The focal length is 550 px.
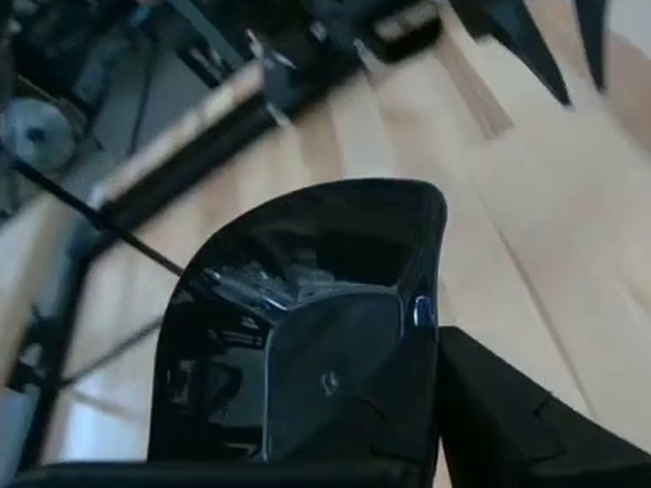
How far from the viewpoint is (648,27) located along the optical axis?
1.127ft

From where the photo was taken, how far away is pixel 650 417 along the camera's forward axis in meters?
0.219

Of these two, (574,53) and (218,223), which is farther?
(218,223)

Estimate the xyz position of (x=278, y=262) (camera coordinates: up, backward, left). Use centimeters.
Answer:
(-0.5, -14.0, 1.1)

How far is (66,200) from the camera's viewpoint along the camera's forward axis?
429 mm

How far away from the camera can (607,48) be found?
1.171ft

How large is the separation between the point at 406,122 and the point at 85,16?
442.4 centimetres

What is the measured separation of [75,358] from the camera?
1.931ft

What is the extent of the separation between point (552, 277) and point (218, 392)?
0.702 ft

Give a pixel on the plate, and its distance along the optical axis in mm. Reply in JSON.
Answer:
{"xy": [300, 348], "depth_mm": 129}

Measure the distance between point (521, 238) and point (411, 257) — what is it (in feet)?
0.703

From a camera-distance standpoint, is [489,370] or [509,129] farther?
[509,129]

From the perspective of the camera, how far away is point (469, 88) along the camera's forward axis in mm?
431

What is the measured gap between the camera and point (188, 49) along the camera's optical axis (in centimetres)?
258.7

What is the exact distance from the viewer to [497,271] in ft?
1.030

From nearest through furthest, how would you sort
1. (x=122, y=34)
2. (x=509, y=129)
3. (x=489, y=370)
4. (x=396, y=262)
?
(x=489, y=370), (x=396, y=262), (x=509, y=129), (x=122, y=34)

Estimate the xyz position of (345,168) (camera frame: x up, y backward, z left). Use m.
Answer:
(0.065, -0.476, -0.019)

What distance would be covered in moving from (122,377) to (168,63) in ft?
12.899
